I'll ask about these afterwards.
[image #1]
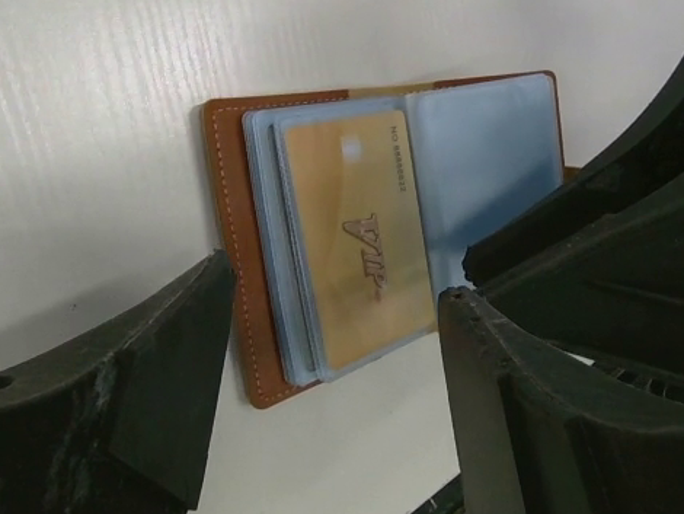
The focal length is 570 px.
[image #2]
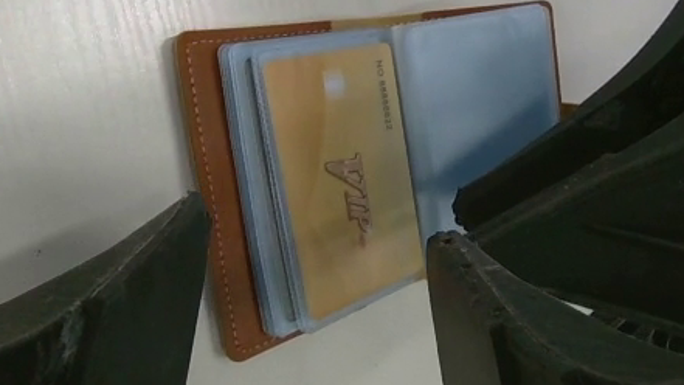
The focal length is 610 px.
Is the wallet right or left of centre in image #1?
right
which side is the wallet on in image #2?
right
